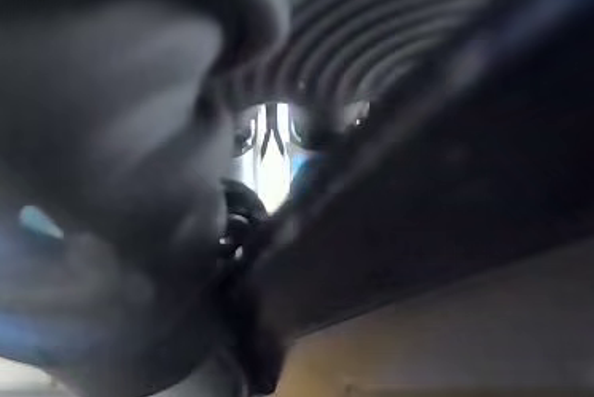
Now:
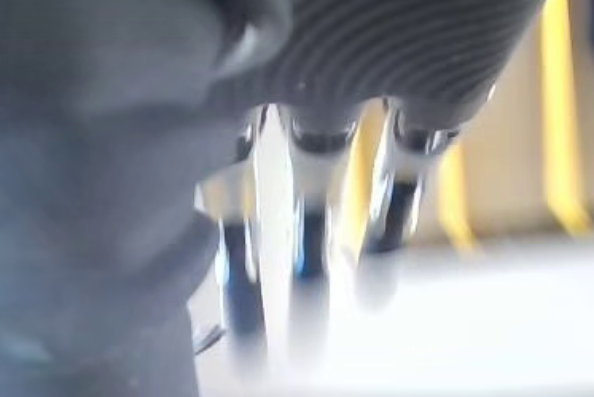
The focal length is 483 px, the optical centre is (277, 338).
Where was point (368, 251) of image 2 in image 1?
moved
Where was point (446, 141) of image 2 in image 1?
moved
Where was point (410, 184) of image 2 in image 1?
moved
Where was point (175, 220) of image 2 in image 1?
moved
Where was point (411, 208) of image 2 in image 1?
moved
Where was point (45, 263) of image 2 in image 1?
moved
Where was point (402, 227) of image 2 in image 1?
moved
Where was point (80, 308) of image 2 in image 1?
moved
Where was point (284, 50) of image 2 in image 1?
on the gripper
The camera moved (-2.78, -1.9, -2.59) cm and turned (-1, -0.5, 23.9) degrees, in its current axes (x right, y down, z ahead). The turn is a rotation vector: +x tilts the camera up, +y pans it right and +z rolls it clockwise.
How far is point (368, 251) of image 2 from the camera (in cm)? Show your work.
In image 1: it moved, so can't triangulate
Estimated depth: about 15.9 cm
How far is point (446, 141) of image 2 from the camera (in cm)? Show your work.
In image 1: it moved, so can't triangulate
Estimated depth: about 11.0 cm
